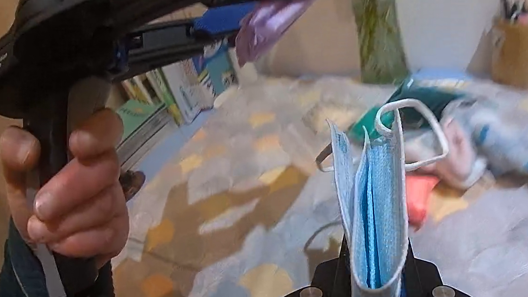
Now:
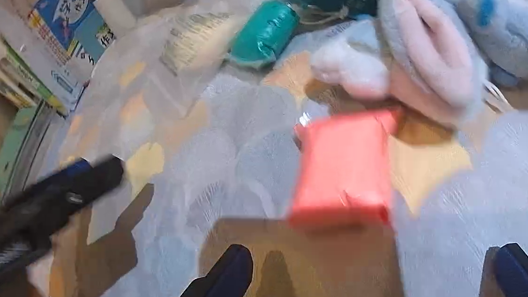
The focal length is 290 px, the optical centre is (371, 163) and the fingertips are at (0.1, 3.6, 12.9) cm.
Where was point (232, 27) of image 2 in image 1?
[355, 115]
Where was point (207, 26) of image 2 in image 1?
[339, 109]
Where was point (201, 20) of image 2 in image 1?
[336, 105]
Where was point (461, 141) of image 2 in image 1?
[465, 197]
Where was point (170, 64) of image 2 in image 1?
[312, 125]
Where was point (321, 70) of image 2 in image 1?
[405, 153]
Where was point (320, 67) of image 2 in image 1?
[404, 151]
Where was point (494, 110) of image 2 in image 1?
[488, 186]
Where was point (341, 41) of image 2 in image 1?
[417, 140]
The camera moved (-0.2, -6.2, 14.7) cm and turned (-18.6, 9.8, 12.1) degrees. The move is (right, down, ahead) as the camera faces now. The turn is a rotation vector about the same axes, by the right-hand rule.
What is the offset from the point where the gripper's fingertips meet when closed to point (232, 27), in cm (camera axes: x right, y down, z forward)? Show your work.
Same point in image 1: (355, 115)
Lens distortion: too large to triangulate
Depth by eye: about 18.8 cm
Right of the camera: about -10.7 cm
Down from the camera: about -10.5 cm
Offset = (right, down, depth) - fingertips = (-10.7, -10.5, 18.8) - (0.1, 3.6, 12.9) = (-10.8, -14.1, 5.9) cm
Would closing now pinch that exact spot? no
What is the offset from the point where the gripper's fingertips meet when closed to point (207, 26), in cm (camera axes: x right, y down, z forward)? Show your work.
Same point in image 1: (339, 109)
Lens distortion: too large to triangulate
Depth by eye: about 18.1 cm
Right of the camera: about -12.8 cm
Down from the camera: about -10.7 cm
Offset = (right, down, depth) - fingertips = (-12.8, -10.7, 18.1) - (0.1, 3.6, 12.9) = (-12.9, -14.3, 5.2) cm
Would closing now pinch that exact spot? no
